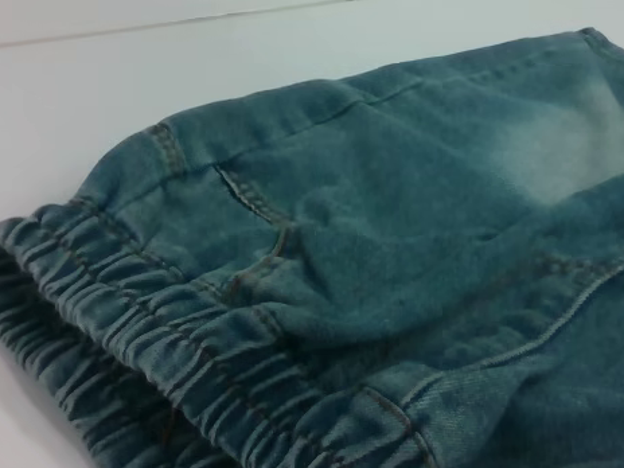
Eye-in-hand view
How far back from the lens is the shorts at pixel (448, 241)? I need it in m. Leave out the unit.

0.366

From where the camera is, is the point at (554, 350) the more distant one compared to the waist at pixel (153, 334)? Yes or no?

Yes

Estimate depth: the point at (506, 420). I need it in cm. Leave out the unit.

29.3

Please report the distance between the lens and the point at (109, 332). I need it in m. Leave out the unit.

0.274

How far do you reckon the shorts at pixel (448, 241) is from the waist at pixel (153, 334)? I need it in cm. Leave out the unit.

14.9

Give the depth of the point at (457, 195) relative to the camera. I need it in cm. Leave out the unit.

40.0

